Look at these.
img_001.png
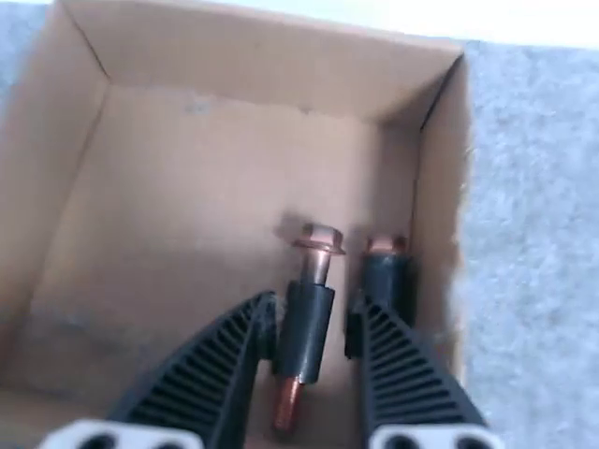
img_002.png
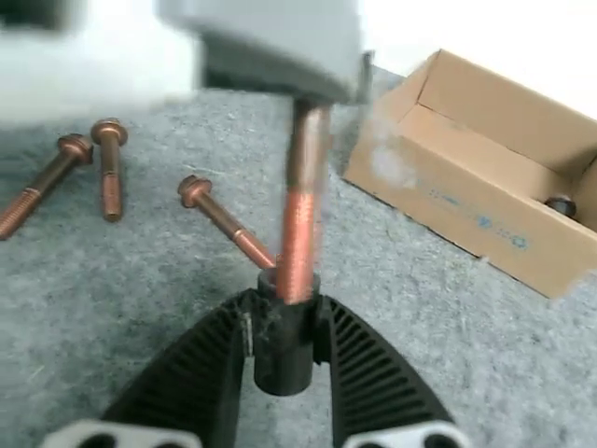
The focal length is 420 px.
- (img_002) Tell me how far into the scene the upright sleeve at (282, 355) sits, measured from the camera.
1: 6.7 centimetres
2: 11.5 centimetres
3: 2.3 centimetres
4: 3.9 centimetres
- 2
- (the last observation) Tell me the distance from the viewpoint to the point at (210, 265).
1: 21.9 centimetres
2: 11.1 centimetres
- 1
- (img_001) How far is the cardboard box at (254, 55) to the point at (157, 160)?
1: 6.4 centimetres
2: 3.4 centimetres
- 1
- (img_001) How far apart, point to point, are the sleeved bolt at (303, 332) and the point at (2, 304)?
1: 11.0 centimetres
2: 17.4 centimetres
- 1
